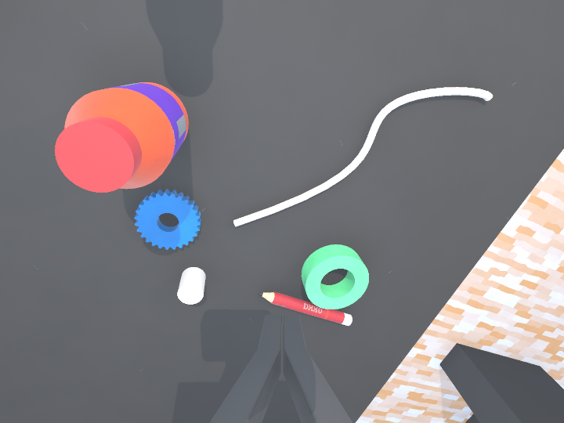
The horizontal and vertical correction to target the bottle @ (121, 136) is 0.065m to the left and 0.094m up.
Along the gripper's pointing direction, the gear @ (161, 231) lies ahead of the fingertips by 0.099m.
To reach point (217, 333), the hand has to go left.
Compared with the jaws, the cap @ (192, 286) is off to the left.
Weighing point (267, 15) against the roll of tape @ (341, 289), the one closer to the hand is the roll of tape @ (341, 289).
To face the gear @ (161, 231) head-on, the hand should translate 0.096m to the left and 0.012m up.
